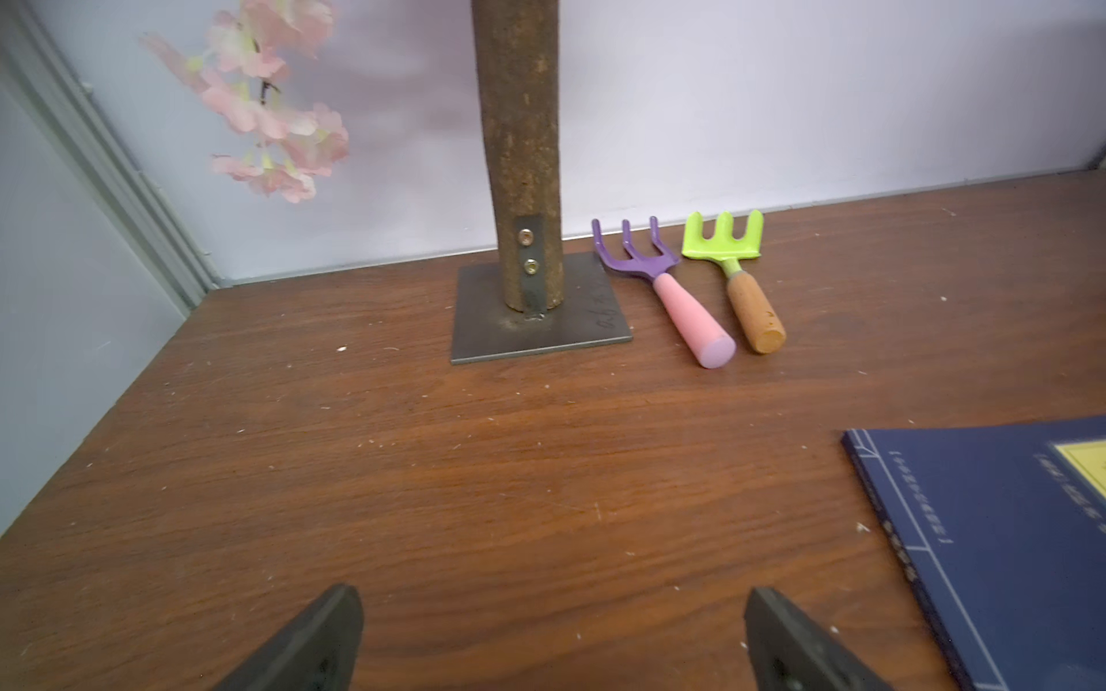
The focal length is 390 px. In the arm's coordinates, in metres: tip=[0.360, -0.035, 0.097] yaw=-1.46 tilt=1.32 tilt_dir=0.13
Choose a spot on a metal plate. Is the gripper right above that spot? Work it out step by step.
Metal plate: pixel (497, 332)
Spot straight below the gripper: (570, 687)
Offset right in the image ≈ -0.051 m
Offset up in the image ≈ 0.219 m
Image right, in the arm's axes = (cos(yaw), sin(yaw)) = (cos(-1.46), sin(-1.46)) = (0.111, -0.994)
Image up, in the arm's axes = (-sin(yaw), cos(yaw)) = (0.994, 0.111)
Move = offset right * image right + offset up * image up = -0.051 * (0.111, -0.994) + 0.219 * (0.994, 0.111) = (0.212, 0.075) m
Goal = tip + move = (0.360, -0.035) + (0.212, 0.075) = (0.572, 0.040) m
Length of the move = sqrt(0.212^2 + 0.075^2) = 0.225 m
Lined up (within 0.02 m)? 0.225 >= 0.02, so no
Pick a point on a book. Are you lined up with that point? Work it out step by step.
Book: pixel (988, 500)
Spot straight below the gripper: (570, 687)
Offset right in the image ≈ 0.216 m
Offset up in the image ≈ 0.068 m
Image right, in the arm's axes = (cos(yaw), sin(yaw)) = (cos(-1.46), sin(-1.46)) = (0.111, -0.994)
Image up, in the arm's axes = (-sin(yaw), cos(yaw)) = (0.994, 0.111)
Move = offset right * image right + offset up * image up = 0.216 * (0.111, -0.994) + 0.068 * (0.994, 0.111) = (0.092, -0.207) m
Goal = tip + move = (0.360, -0.035) + (0.092, -0.207) = (0.452, -0.242) m
Length of the move = sqrt(0.092^2 + (-0.207)^2) = 0.227 m
Lined up (within 0.02 m)? 0.227 >= 0.02, so no
